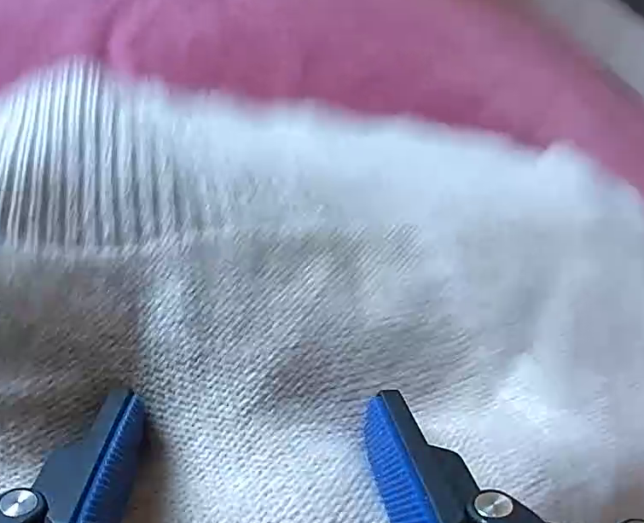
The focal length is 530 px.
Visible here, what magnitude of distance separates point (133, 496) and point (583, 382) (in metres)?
0.135

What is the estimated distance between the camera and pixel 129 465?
0.291 feet

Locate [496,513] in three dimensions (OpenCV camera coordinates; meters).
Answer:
(0.028, 0.038, 0.072)

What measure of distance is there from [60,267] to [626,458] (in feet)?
0.548

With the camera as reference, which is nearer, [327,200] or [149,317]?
[149,317]

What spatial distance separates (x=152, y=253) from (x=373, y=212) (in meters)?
0.071

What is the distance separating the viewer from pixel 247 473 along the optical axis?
101 mm

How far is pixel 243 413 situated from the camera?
11.0cm

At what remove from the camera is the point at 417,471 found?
0.086 metres

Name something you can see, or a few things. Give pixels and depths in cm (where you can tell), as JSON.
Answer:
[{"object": "cream sweater", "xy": [174, 297], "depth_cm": 11.9}, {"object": "pink bed", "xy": [260, 14]}]

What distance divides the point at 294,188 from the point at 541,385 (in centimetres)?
9.5

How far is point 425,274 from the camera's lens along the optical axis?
6.14 inches

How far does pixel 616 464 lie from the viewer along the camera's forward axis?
13.2 cm

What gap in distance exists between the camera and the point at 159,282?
0.393 ft

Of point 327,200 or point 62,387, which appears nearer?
point 62,387

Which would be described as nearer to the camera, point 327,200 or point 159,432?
point 159,432

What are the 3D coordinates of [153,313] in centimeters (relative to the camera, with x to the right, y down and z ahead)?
(-3.8, 1.2, 11.5)

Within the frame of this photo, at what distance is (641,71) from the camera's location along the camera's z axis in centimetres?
149.0
